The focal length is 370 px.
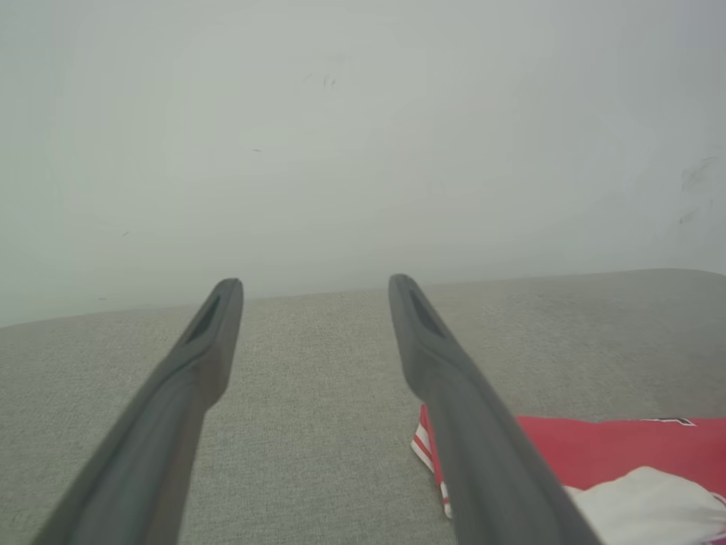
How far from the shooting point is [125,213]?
526 mm

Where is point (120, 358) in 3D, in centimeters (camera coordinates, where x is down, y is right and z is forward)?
(8.5, -23.8, 35.0)

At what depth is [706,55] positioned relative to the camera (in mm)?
622

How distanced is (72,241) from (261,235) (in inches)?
11.21

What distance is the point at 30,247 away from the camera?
51.7cm

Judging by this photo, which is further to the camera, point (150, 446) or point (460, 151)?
point (460, 151)

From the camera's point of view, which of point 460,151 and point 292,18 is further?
point 460,151

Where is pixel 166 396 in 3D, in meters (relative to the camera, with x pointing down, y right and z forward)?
(0.023, -0.036, 0.067)

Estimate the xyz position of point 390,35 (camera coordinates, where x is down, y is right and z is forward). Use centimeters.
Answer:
(-32.4, 3.8, 50.0)

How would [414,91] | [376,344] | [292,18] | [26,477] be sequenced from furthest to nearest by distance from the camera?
[414,91] → [292,18] → [376,344] → [26,477]

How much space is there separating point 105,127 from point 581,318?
0.648 metres

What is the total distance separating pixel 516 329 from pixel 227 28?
0.506m

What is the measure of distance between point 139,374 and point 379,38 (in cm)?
50.2

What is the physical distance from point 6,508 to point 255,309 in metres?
0.274

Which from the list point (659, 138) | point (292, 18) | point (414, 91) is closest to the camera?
point (292, 18)

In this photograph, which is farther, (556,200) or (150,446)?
(556,200)

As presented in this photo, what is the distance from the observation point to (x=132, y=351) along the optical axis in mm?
359

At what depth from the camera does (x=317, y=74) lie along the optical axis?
0.501 metres

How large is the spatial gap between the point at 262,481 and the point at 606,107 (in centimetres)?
72.7

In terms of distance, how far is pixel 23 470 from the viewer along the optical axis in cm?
23.8

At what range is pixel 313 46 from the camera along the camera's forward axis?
0.484 metres

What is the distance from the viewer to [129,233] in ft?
1.776

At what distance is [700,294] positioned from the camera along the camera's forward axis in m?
0.515
